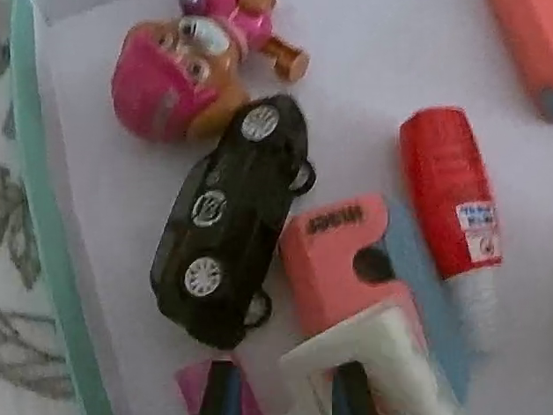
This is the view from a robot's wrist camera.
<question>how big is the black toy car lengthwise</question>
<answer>About 7 cm</answer>
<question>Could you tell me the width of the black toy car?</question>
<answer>About 3 cm</answer>
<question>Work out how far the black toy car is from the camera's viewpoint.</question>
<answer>About 14 cm</answer>
